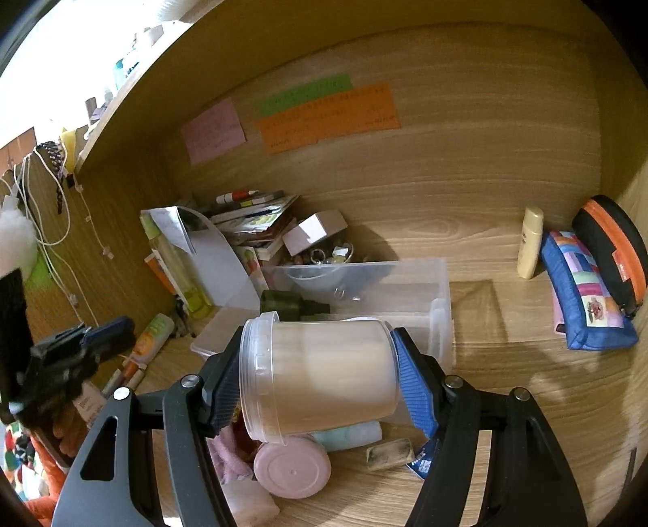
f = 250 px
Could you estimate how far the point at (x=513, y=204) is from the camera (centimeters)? Close to 26.7 centimeters.
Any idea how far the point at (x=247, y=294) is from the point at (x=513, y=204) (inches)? It's about 15.8 inches.
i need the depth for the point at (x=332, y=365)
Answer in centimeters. Its depth is about 9.4 centimeters.
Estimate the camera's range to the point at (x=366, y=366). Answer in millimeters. It's about 94 millimeters away.
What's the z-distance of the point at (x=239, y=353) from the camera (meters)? That's 0.095 meters.
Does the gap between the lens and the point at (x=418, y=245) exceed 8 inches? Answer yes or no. yes
